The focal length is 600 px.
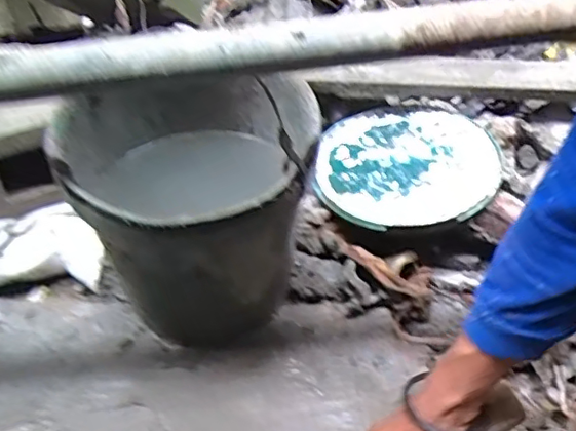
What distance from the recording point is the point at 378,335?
33.77 inches

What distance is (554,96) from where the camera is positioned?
3.371ft

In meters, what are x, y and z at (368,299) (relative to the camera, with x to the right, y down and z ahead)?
(0.118, 0.123, 0.877)

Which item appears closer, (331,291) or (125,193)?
(125,193)

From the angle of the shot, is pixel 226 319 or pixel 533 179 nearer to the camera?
pixel 226 319

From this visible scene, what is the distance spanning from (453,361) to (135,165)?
554mm

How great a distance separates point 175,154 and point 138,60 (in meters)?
0.327

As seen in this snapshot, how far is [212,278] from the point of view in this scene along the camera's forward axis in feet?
2.290

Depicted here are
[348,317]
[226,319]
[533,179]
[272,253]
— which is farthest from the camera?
[533,179]

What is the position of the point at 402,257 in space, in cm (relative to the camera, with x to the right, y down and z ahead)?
(17.4, 6.3, 90.4)

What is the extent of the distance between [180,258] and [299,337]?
278 millimetres

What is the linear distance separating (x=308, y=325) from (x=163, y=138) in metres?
0.348

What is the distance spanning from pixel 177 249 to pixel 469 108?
749mm

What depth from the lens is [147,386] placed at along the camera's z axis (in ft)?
2.642

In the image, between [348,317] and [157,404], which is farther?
[348,317]

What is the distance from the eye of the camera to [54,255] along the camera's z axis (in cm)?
95.5

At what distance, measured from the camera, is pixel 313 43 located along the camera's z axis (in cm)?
55.5

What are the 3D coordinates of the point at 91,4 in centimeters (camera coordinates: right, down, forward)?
(-43.1, -46.3, 131.0)

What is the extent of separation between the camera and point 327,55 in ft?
1.851

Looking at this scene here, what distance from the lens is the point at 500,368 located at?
1.440 feet

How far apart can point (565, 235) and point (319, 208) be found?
594 mm

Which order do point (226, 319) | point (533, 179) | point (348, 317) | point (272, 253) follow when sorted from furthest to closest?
point (533, 179) > point (348, 317) > point (226, 319) > point (272, 253)

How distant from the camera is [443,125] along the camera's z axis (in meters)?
1.019
